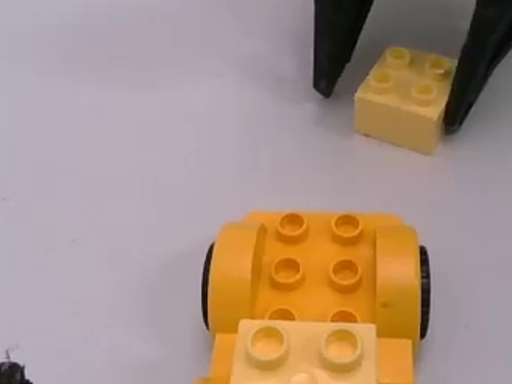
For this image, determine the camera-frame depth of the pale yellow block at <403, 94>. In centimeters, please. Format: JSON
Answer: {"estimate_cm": 22.2}
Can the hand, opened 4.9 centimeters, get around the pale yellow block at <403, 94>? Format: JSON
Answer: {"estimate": true}
